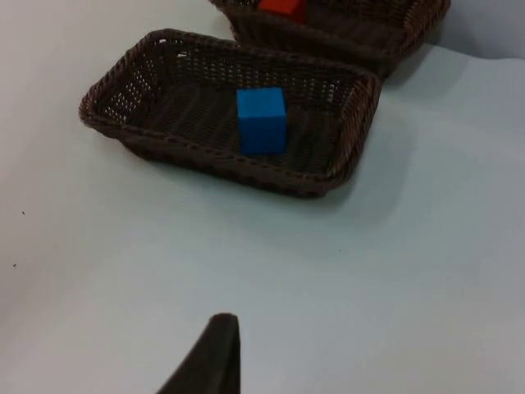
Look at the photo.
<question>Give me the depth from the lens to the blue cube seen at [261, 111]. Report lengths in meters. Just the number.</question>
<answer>0.514</answer>
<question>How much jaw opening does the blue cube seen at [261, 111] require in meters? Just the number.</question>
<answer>0.049</answer>
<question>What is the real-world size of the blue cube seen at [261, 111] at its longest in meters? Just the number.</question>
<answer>0.070</answer>
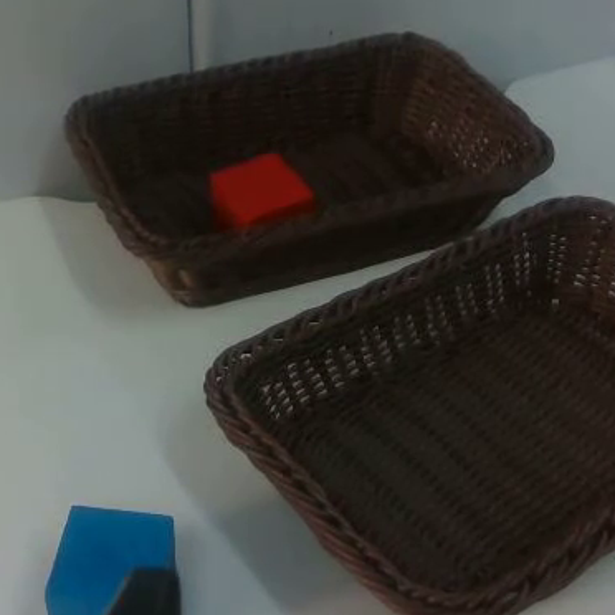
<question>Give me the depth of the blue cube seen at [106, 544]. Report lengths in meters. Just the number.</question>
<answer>0.454</answer>
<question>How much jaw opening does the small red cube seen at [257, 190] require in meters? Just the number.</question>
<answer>0.056</answer>
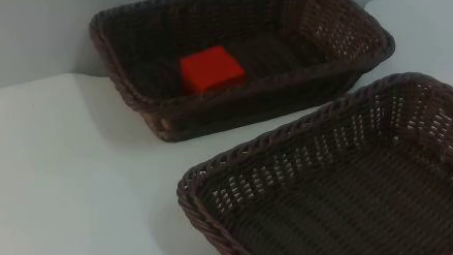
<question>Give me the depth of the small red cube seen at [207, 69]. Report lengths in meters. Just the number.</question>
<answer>0.633</answer>
